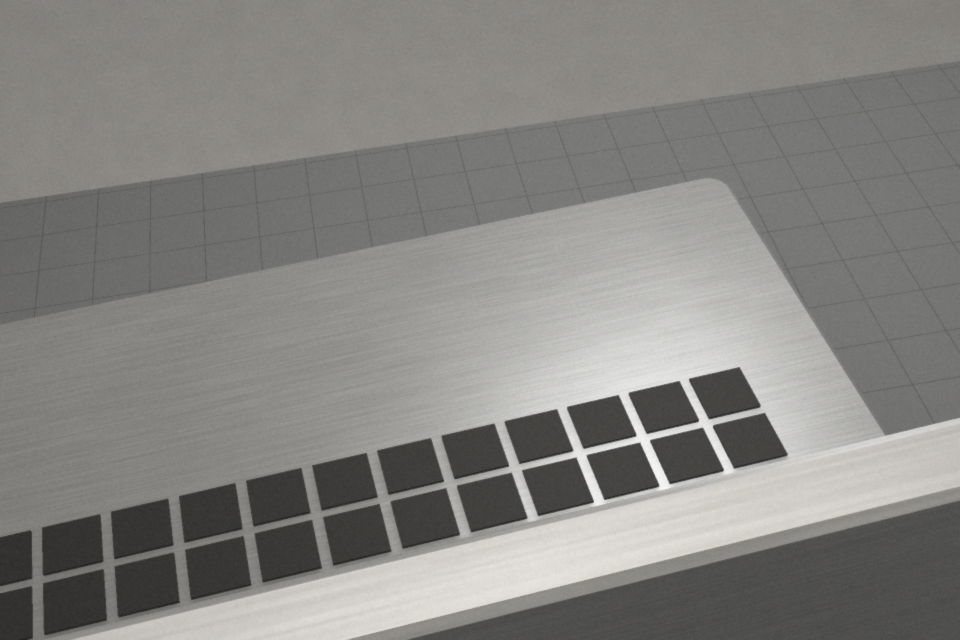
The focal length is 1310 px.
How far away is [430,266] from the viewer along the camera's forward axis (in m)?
0.432

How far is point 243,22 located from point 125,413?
1588mm

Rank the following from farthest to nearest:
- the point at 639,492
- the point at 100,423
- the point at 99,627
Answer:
the point at 100,423
the point at 639,492
the point at 99,627

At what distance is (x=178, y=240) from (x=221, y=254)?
0.061 ft

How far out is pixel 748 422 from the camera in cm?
37.6

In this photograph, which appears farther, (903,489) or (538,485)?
(538,485)

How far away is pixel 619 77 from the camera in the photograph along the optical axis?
68.83 inches

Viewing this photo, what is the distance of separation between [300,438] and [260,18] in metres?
1.612

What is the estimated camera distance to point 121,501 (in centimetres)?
36.9

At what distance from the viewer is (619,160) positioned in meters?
0.486

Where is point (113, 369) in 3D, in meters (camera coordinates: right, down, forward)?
(-0.114, 0.015, 0.406)

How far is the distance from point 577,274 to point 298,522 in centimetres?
12.6

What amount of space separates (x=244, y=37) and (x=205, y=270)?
148.3 centimetres

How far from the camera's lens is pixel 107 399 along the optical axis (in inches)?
15.65

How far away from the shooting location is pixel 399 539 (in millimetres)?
355

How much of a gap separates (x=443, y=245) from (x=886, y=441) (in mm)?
321

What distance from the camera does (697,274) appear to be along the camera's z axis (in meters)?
0.423

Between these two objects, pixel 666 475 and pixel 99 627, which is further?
pixel 666 475

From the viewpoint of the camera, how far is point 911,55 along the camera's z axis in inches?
68.86

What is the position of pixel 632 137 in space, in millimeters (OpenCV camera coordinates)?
(58, -69, 496)

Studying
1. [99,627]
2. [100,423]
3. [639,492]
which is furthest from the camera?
[100,423]

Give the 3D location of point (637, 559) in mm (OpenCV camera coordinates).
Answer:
(14, 22, 119)
